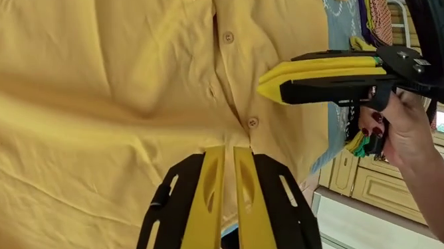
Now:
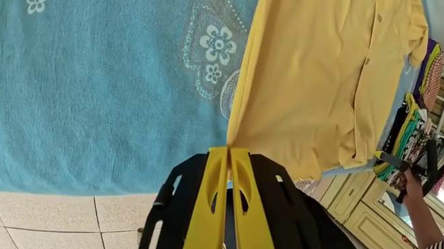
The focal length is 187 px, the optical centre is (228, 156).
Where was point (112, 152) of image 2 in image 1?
out of view
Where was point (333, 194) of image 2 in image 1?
[330, 170]
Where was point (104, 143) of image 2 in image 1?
out of view
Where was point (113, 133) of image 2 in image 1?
out of view
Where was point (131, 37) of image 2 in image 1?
out of view
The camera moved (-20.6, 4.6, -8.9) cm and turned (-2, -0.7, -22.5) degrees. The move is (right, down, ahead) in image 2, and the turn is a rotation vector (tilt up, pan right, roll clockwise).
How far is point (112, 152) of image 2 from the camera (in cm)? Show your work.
Match in image 1: out of view, so can't triangulate
Depth by eye: about 13.7 cm
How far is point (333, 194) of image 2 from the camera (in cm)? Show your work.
Match in image 1: (330, 170)
Lens distortion: too large to triangulate
Depth by eye: about 161.2 cm
